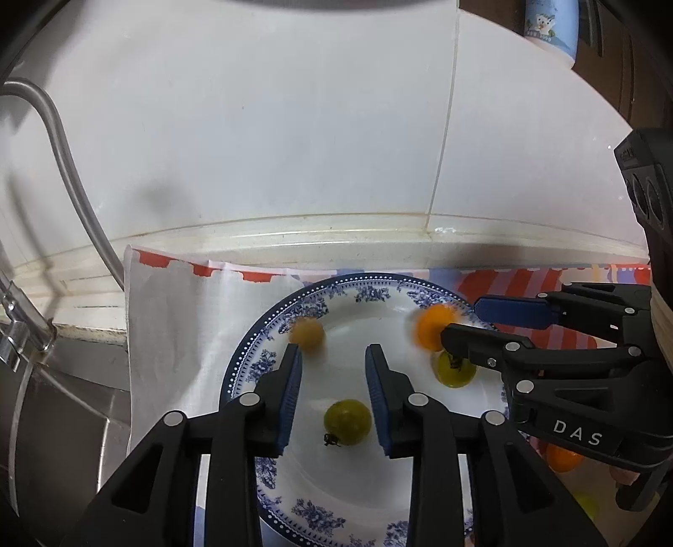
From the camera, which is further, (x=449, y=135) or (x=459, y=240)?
(x=459, y=240)

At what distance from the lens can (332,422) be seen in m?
0.130

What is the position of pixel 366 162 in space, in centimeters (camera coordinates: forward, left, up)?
(17.6, -2.4, 9.2)

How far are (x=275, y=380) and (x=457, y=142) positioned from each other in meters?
0.202

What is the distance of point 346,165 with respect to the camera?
17.7cm

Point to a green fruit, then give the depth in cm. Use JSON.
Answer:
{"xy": [348, 422], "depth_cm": 12.9}

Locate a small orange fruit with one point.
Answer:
[308, 333]

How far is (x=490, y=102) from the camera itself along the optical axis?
0.133 metres

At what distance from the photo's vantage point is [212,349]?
0.183 meters

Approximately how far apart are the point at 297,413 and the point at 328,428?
28mm

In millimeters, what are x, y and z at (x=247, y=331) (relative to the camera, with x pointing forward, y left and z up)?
(188, 66, -35)

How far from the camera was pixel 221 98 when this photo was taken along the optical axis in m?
0.129

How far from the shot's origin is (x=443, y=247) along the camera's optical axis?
0.220m

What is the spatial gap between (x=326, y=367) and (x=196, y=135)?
0.194 m

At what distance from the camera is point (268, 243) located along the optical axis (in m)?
0.209

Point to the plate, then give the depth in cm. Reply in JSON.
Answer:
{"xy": [269, 337], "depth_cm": 18.3}

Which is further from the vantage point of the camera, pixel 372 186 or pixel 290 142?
pixel 372 186

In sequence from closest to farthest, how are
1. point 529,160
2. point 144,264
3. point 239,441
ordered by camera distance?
point 239,441 < point 144,264 < point 529,160

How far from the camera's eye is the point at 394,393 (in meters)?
0.082

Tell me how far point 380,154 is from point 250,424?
7.23 inches
